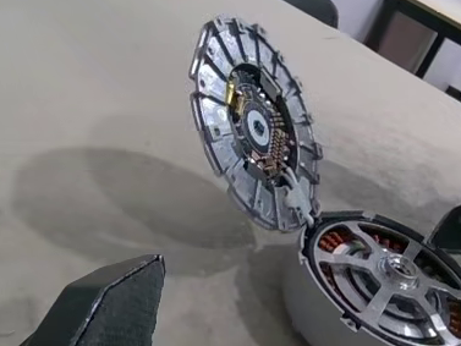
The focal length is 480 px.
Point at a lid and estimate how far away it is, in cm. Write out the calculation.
Position in the image: (253, 121)
Opposite edges: (221, 17), (287, 231)
Size in pixels = sqrt((287 - 221)**2 + (231 - 17)**2) = 224 px
Real size ~ 8.6 cm
Distance from the camera = focal length * real size / size in pixels = 480 * 8.6 / 224 = 18.4 cm
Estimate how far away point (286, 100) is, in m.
0.210
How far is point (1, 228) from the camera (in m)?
0.183
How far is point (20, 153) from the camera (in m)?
0.222
